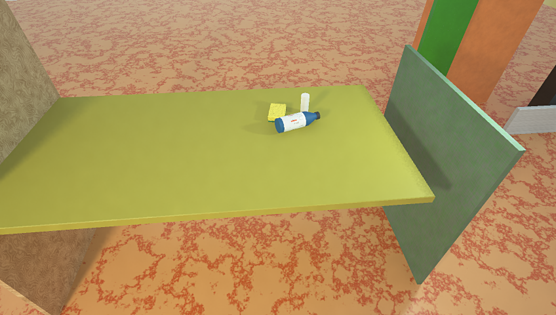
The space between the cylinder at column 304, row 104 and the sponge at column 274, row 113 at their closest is 0.06 meters.
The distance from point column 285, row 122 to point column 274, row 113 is 0.10 meters.
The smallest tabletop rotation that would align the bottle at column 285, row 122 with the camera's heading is 66 degrees.
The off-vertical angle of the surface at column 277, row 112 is 90 degrees.
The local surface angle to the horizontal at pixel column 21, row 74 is 90 degrees.
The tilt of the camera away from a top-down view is 47 degrees.
